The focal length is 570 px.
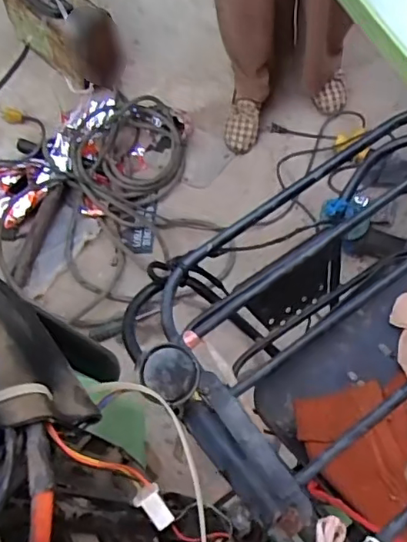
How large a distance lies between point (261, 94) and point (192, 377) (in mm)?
1198

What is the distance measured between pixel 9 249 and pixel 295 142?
2.436ft

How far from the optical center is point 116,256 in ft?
4.232

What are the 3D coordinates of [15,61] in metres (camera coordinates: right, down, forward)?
(-0.488, -0.544, 1.515)

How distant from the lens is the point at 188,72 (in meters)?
1.517

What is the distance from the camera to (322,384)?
1.741 feet

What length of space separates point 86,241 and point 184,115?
0.426 m

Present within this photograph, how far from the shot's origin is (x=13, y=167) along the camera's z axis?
4.493ft

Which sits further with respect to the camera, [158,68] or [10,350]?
[158,68]

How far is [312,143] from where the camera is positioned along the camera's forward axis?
1.444 metres

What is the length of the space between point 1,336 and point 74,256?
1032 mm

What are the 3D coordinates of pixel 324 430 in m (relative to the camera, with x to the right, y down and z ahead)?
(0.103, 0.136, 0.482)

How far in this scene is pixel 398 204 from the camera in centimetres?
129.5

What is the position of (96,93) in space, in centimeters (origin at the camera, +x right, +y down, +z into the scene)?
(-26.1, -43.3, 141.5)

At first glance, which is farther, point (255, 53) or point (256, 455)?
point (255, 53)

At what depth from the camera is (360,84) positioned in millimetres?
1473

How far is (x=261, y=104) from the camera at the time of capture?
1.427m

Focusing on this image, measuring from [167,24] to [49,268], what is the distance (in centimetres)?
75.5

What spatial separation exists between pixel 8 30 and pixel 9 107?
252mm

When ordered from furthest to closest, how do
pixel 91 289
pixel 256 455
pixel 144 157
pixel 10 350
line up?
1. pixel 144 157
2. pixel 91 289
3. pixel 256 455
4. pixel 10 350

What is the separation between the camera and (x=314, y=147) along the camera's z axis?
1.431 meters

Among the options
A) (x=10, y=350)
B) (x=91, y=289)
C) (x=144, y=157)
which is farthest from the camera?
(x=144, y=157)

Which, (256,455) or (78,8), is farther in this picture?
(78,8)
